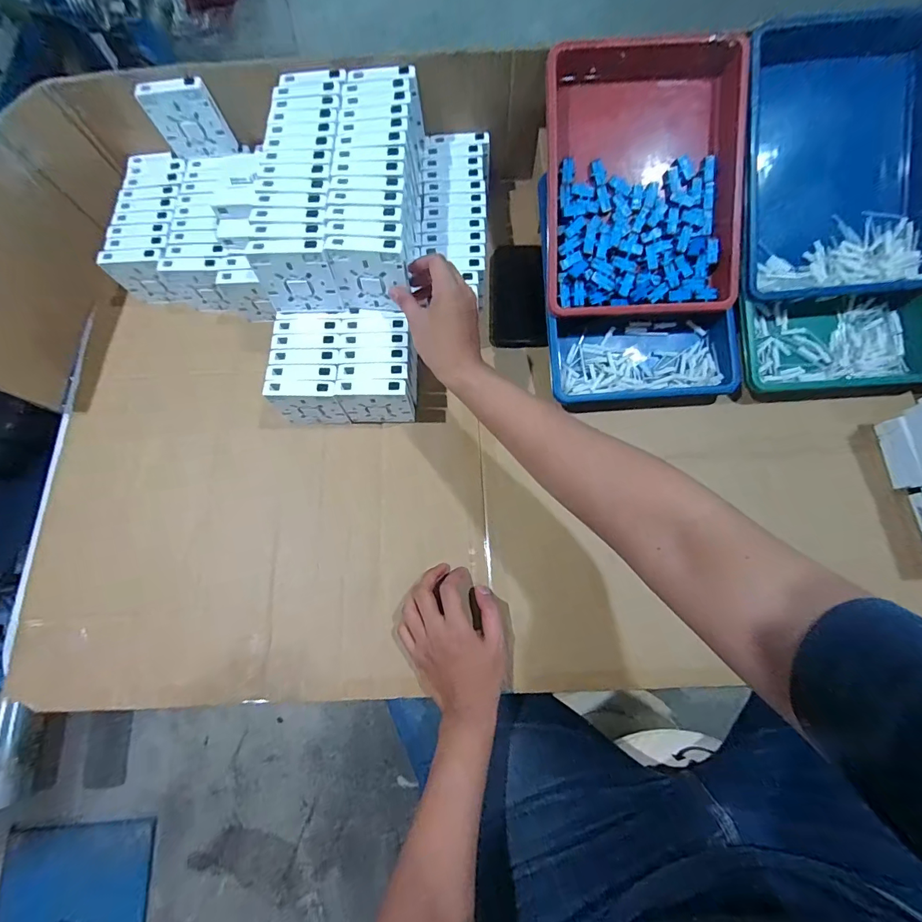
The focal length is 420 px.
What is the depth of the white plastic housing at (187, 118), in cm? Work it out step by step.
Edges: (135, 87), (238, 152)
True size ≈ 16.5 cm
Size in the image = sqrt((238 - 135)^2 + (152 - 87)^2) = 122 px
Distance = focal length * true size / size in the image = 420 * 16.5 / 122 = 56.8 cm
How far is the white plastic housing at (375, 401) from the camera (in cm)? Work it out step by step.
Edges: (335, 397), (415, 397)
True size ≈ 10.4 cm
Size in the image = 415 - 335 = 80 px
Distance = focal length * true size / size in the image = 420 * 10.4 / 80 = 54.6 cm
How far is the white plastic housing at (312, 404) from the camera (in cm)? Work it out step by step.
Edges: (264, 382), (350, 423)
True size ≈ 12.4 cm
Size in the image = sqrt((350 - 264)^2 + (423 - 382)^2) = 95 px
Distance = focal length * true size / size in the image = 420 * 12.4 / 95 = 54.8 cm
